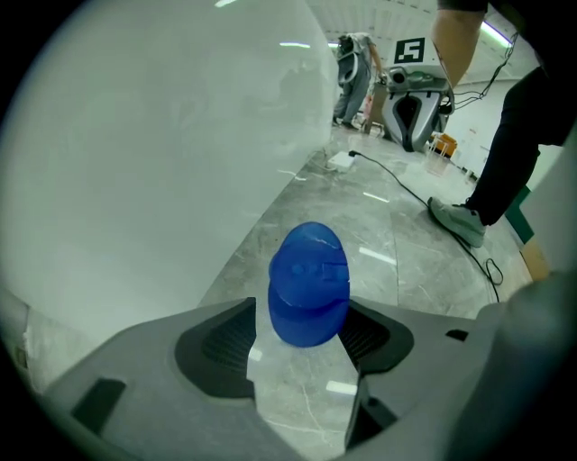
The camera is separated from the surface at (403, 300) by 20.1 centimeters.
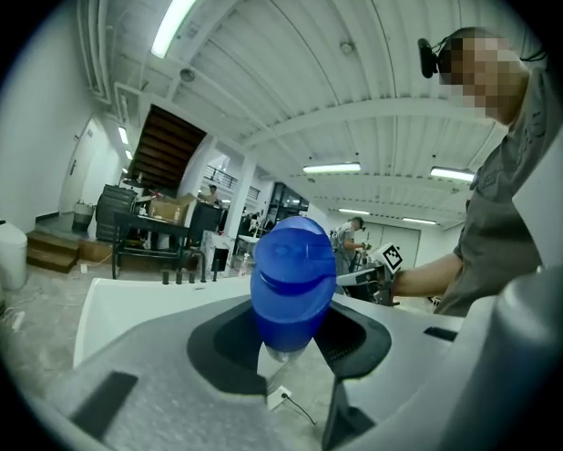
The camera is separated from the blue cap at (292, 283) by 6.1 centimeters.
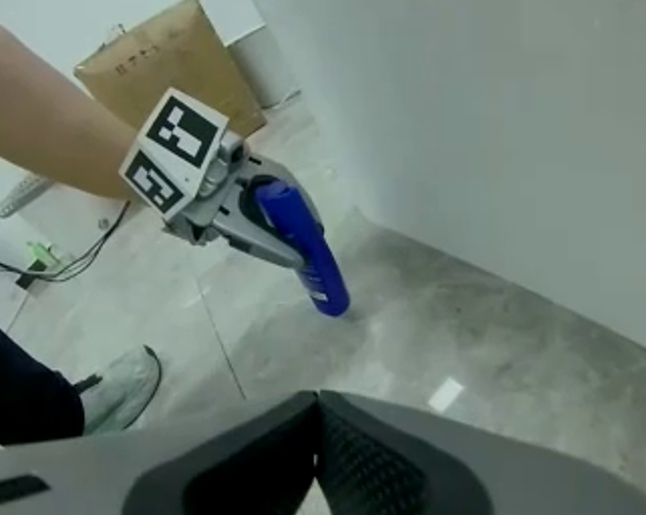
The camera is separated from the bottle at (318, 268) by 33.7 centimeters.
